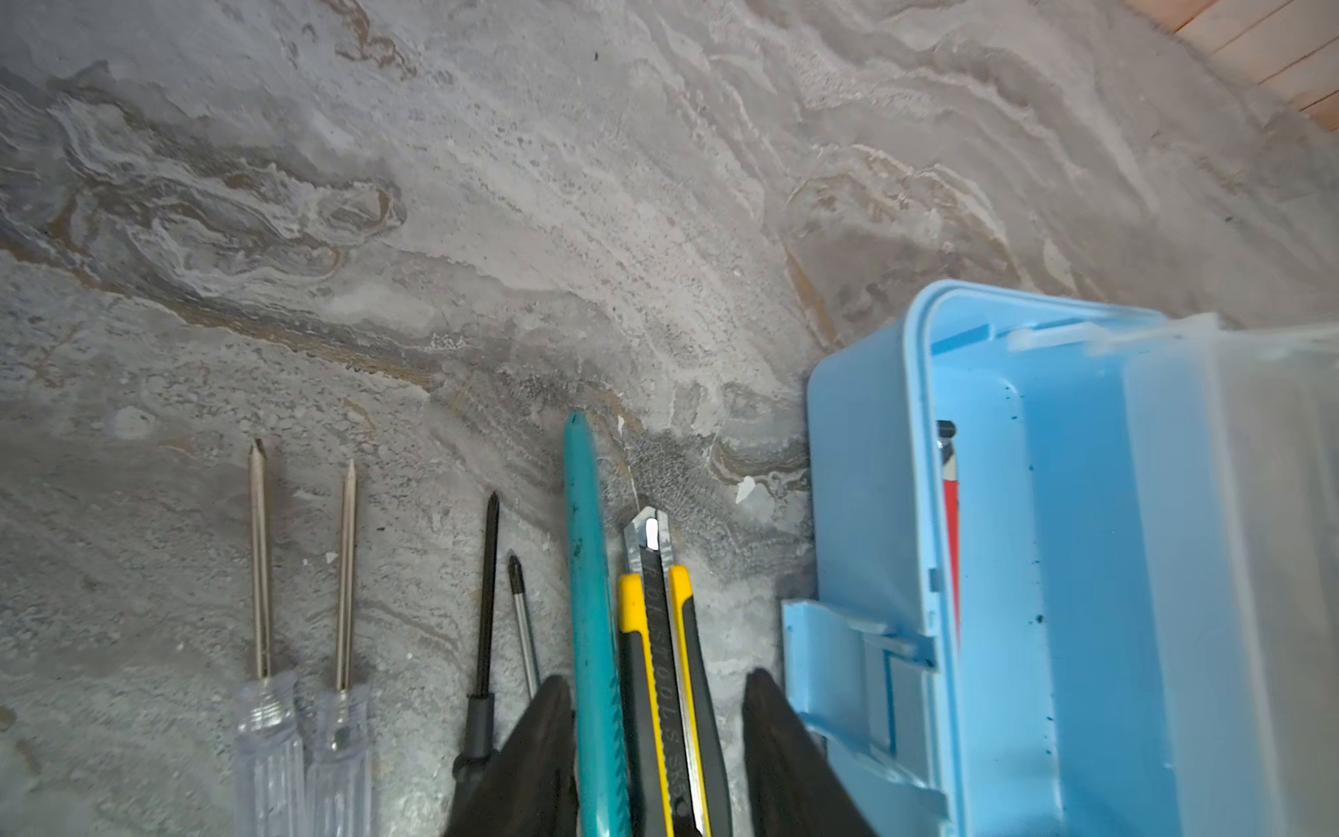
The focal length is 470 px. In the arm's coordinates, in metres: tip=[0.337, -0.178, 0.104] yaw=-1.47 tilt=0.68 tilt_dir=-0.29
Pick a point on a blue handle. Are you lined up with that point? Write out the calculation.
Blue handle: at (602, 759)
Going straight down, the gripper lands at: (590, 624)
Error right in the image ≈ 0.005 m
Error up in the image ≈ -0.040 m
Image right, in the arm's axes = (cos(yaw), sin(yaw)) = (cos(-1.47), sin(-1.47)) = (0.101, -0.995)
Image up, in the arm's axes = (-sin(yaw), cos(yaw)) = (0.995, 0.101)
Move = error right × image right + error up × image up = 0.005 × (0.101, -0.995) + (-0.040) × (0.995, 0.101) = (-0.039, -0.009) m
Goal = tip + move = (0.337, -0.178) + (-0.039, -0.009) = (0.298, -0.187) m
Length of the move = √((-0.039)² + (-0.009)²) = 0.040 m
Lined up (within 0.02 m)? 0.040 ≥ 0.02, so no
